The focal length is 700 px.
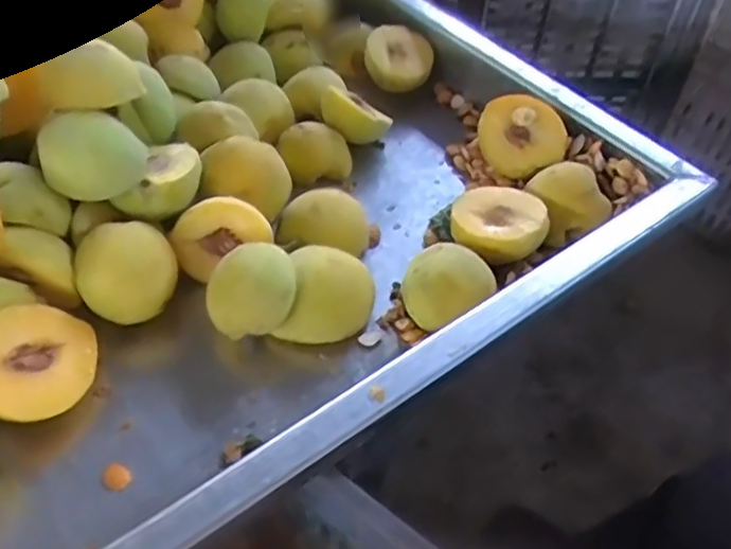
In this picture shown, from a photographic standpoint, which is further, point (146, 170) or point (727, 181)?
point (727, 181)

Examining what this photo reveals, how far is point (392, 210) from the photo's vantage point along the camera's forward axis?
1.662 feet

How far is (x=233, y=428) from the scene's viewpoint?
0.38 metres

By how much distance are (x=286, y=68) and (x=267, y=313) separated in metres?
0.28

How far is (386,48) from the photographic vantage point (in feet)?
1.93

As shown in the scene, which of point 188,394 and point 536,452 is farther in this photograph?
point 536,452

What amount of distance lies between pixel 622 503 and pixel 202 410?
608mm

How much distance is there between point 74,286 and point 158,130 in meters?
0.13

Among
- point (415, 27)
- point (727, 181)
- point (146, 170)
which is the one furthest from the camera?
point (727, 181)

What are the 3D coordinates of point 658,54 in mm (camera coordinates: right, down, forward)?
(353, -265, 847)

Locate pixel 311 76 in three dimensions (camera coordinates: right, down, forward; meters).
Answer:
(-0.044, -0.162, 0.575)

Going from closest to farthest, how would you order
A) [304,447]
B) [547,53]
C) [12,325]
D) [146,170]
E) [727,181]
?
[304,447]
[12,325]
[146,170]
[547,53]
[727,181]

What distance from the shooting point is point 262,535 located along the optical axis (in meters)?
0.55

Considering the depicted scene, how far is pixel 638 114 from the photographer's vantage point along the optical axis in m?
0.92

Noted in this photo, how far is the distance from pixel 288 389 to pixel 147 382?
0.08 m

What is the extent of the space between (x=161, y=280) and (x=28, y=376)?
89 mm

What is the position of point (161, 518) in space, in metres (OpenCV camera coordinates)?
(-0.085, 0.102, 0.293)

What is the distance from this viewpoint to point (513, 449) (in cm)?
83.7

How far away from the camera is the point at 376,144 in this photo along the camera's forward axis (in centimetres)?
55.5

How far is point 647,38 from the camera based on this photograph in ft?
2.72

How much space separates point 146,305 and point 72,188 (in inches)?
3.13

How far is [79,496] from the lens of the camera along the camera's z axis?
1.153 ft
